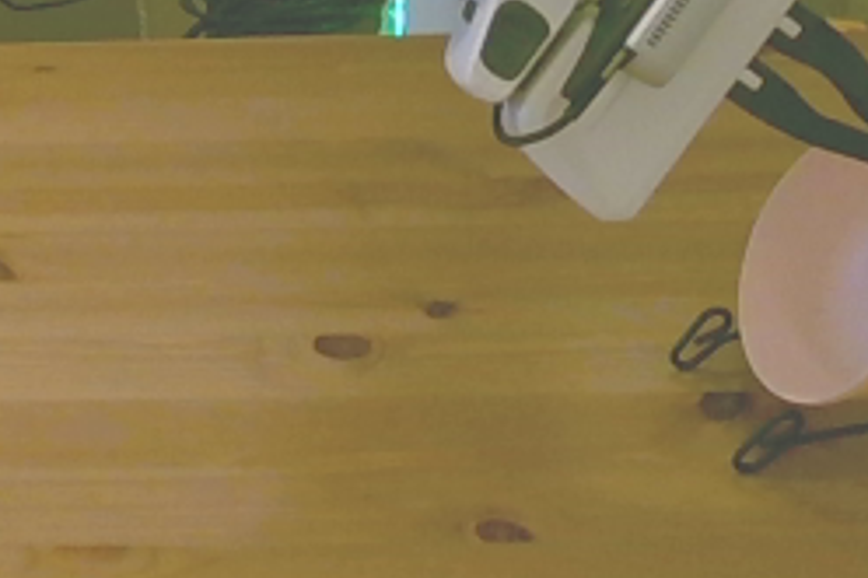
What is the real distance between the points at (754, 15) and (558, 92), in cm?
8.8
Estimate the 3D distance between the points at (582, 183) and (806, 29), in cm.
11.5
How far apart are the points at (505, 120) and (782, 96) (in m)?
0.119
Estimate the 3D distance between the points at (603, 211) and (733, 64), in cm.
8.2
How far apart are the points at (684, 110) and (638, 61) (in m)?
0.029
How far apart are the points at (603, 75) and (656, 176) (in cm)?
4.9
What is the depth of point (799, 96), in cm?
59.1
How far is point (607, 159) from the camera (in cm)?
58.8
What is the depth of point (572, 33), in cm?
56.8
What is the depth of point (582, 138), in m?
0.586
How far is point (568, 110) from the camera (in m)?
0.587
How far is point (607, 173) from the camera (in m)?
0.589
